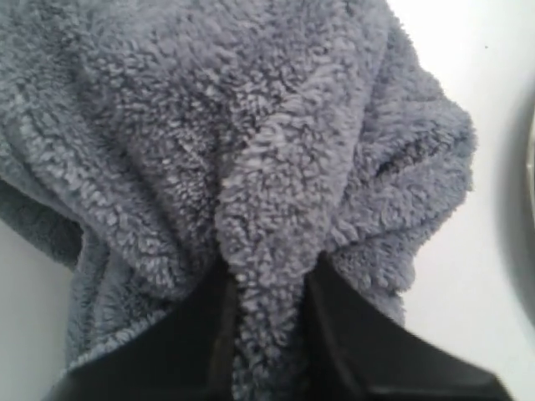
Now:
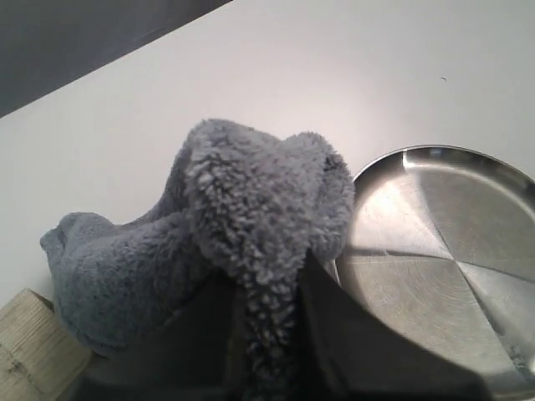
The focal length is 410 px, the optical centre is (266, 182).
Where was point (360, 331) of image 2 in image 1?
on the gripper
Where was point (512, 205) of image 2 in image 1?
out of view
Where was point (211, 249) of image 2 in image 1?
moved
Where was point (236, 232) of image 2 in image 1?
moved
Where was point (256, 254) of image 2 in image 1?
moved
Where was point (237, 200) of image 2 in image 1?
moved
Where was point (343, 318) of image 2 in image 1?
on the gripper
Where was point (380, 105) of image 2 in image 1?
out of view
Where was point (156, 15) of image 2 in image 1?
out of view
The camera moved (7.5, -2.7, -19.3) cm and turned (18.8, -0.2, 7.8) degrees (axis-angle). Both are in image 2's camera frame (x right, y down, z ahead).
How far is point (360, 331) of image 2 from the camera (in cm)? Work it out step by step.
Match in image 1: it moves with the camera, so can't triangulate
Depth ≈ 7.1 cm
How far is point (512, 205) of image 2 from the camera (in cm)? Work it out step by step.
Match in image 1: out of view, so can't triangulate
Depth ≈ 45.9 cm
